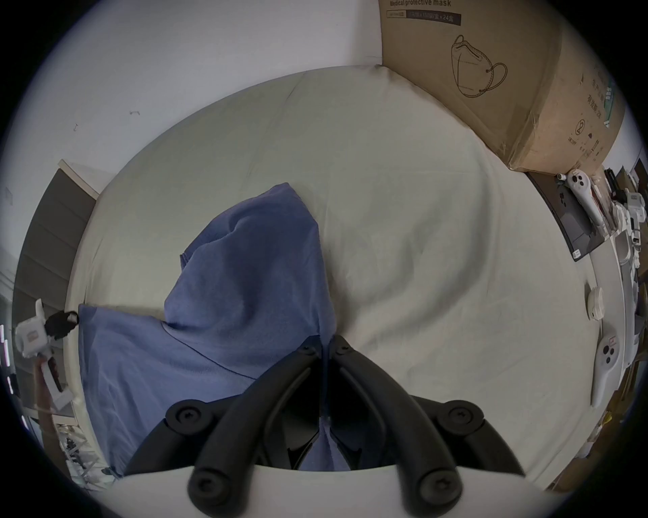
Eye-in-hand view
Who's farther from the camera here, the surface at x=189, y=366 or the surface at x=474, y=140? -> the surface at x=474, y=140
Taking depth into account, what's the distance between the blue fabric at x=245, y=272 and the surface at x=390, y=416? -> 5.3 in
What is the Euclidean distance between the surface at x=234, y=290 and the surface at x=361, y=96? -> 15.3 in
